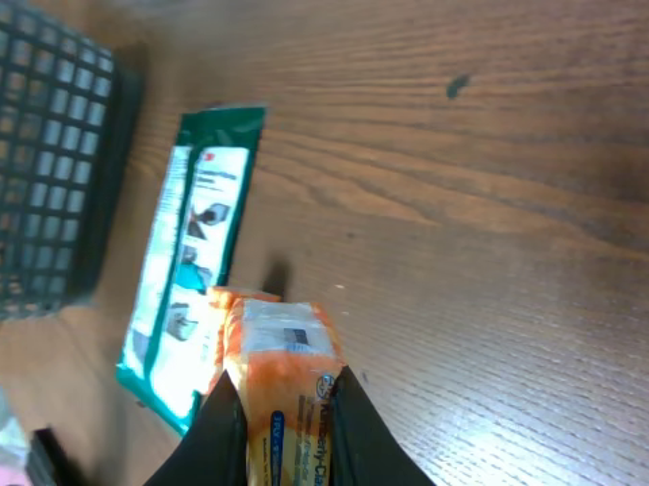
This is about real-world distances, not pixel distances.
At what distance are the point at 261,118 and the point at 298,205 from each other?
9.5cm

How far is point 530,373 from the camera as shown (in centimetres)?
22.2

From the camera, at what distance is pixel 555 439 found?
21.2 centimetres

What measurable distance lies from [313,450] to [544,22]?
0.253 metres

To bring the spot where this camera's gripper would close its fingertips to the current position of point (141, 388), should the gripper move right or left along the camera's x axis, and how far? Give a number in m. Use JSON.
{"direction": "left", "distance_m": 0.173}

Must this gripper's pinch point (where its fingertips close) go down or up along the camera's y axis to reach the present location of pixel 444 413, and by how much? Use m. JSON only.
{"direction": "down", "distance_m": 0.059}

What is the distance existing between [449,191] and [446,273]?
0.048 metres

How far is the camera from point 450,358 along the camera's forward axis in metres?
0.248

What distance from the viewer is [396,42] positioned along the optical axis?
30.0cm

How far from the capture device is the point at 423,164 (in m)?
0.275

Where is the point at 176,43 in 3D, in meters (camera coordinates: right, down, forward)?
(-0.175, -0.237, 0.501)

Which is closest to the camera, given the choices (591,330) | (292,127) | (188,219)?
(591,330)

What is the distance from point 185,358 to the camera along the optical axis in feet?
1.248

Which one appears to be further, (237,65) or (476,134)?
(237,65)

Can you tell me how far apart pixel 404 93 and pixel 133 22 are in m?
0.496

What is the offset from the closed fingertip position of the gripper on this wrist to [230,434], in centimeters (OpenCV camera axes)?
(-0.4, -0.6, -3.0)

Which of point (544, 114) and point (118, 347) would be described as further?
point (118, 347)

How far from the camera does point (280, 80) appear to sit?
0.370m

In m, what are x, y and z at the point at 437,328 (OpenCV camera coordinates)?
(0.063, 0.048, 0.255)

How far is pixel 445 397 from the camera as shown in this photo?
24.6 cm

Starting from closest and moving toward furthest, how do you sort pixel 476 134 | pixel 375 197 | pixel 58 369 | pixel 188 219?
pixel 476 134 < pixel 375 197 < pixel 188 219 < pixel 58 369

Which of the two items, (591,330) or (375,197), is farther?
(375,197)

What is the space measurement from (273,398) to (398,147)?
0.236 metres

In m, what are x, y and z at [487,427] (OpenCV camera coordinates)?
(0.082, 0.094, 0.231)

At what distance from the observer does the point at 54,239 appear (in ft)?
1.609

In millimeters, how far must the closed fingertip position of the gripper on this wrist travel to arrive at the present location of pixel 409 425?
187

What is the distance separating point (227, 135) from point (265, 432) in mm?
360
